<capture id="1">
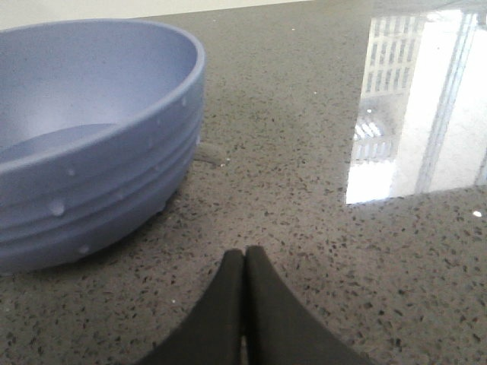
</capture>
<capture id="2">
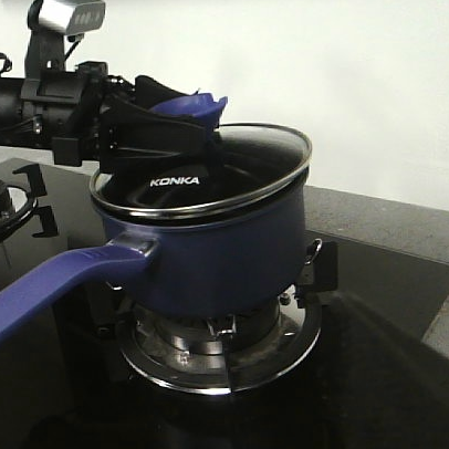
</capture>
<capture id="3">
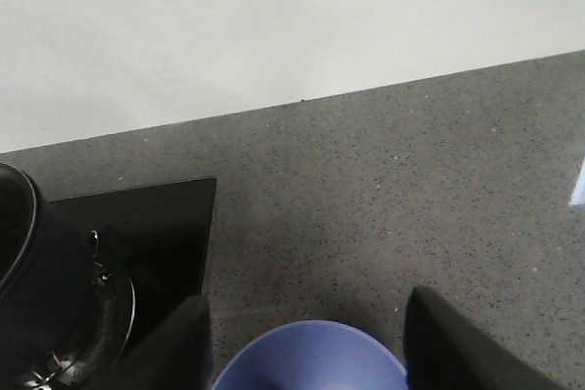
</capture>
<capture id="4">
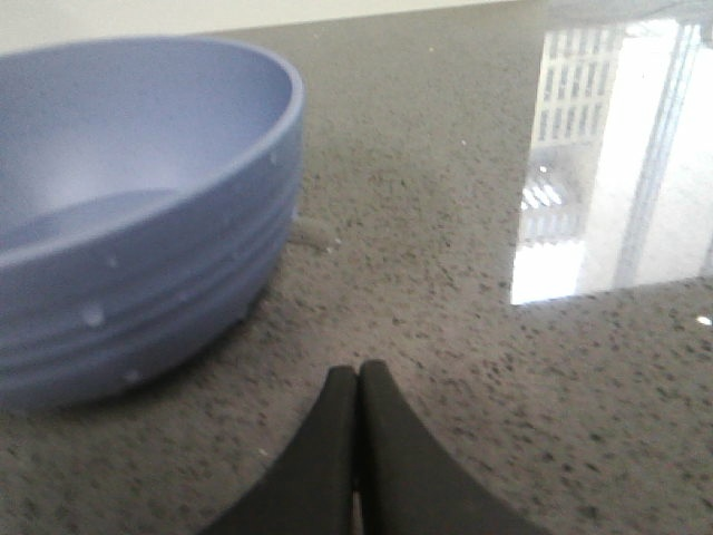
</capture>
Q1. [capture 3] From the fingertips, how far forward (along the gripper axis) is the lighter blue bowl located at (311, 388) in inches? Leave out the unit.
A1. 7.8

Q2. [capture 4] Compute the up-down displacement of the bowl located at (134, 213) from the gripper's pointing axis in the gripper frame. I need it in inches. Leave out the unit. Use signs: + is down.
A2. -1.6

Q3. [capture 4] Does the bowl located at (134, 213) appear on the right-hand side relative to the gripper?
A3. no

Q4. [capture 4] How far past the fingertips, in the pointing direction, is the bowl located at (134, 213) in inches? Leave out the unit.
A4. 0.4

